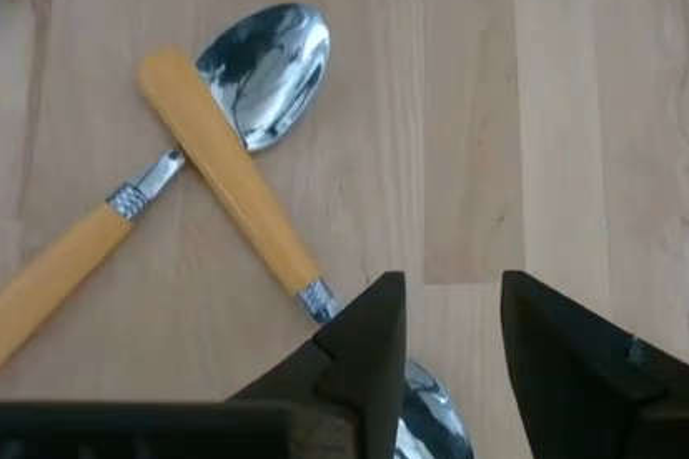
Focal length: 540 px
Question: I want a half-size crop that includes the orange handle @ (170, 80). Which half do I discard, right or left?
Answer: Right

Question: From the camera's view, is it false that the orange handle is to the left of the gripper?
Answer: No

